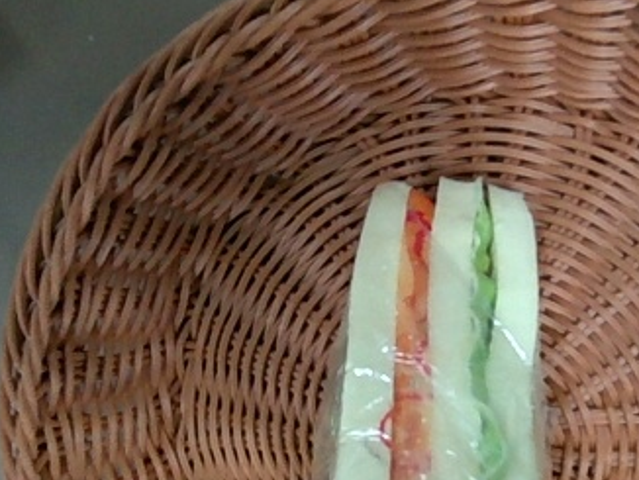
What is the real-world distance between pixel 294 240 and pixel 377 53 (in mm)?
67

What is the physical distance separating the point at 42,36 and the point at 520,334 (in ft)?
0.661

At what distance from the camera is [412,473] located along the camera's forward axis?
166mm

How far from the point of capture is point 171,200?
246 millimetres

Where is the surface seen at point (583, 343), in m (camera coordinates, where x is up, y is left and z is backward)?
(-0.032, -0.083, -0.229)

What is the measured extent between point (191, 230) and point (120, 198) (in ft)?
0.093

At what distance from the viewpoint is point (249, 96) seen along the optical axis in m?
0.229

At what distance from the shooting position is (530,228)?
210 millimetres

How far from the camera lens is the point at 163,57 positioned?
22.0cm

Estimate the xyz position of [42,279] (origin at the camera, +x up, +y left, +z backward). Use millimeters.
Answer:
(-12, 79, -235)

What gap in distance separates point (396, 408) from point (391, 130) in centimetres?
10.3

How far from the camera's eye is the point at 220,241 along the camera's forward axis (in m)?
0.265

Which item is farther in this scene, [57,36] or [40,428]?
[57,36]

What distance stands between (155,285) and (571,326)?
0.136 meters

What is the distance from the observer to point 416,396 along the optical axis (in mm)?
178

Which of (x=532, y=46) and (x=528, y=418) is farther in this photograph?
(x=532, y=46)

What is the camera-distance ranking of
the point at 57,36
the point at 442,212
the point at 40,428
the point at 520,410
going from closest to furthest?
the point at 520,410 → the point at 442,212 → the point at 40,428 → the point at 57,36

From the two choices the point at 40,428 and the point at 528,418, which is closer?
the point at 528,418

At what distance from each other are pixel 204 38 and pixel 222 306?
3.58 inches

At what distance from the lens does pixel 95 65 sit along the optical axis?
28.8cm

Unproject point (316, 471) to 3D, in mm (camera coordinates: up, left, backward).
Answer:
(-75, 1, -243)

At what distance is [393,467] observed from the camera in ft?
0.550

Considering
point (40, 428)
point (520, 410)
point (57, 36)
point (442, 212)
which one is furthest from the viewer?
point (57, 36)
